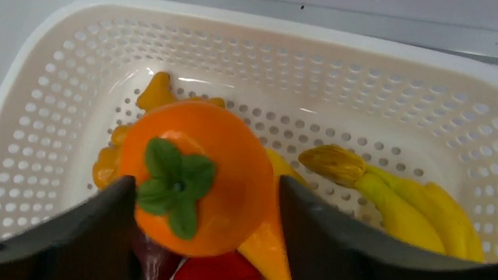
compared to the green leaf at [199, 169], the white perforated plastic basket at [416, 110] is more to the right in this shot.
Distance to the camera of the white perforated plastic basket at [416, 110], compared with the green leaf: farther.
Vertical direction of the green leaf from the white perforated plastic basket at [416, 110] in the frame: down
